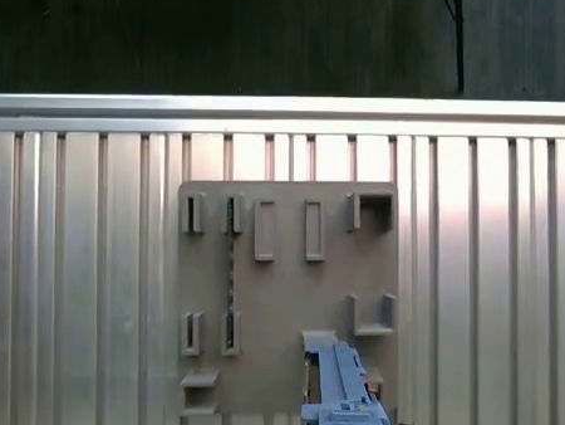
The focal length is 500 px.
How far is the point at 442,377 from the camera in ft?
1.510

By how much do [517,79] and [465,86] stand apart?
0.487 ft

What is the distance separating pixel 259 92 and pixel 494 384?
3.394 ft

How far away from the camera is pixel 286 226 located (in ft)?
1.526

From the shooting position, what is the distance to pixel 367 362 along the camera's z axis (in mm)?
453

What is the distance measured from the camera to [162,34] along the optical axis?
135.4 centimetres

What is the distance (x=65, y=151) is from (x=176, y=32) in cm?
96.4

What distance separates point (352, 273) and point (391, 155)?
0.400 ft

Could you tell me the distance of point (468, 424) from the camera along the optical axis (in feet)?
1.494

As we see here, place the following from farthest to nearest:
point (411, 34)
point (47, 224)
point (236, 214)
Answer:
point (411, 34) → point (47, 224) → point (236, 214)

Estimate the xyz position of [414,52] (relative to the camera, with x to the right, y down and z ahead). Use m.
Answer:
(0.355, -0.426, 1.337)

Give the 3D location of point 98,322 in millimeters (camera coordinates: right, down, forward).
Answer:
(-173, 104, 470)

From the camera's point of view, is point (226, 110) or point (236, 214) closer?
point (236, 214)

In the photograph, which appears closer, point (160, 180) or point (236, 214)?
point (236, 214)

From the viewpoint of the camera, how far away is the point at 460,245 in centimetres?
47.2

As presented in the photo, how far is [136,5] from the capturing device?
4.467 feet

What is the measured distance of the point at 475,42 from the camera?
1.342 metres
